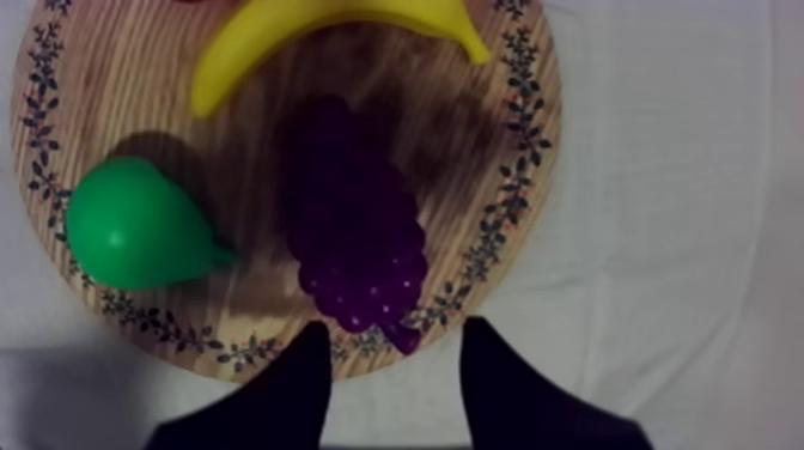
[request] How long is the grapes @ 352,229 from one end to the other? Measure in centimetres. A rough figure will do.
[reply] around 11 cm
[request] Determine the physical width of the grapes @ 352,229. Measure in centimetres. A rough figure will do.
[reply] around 6 cm
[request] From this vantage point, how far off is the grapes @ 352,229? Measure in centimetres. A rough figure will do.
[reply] around 20 cm
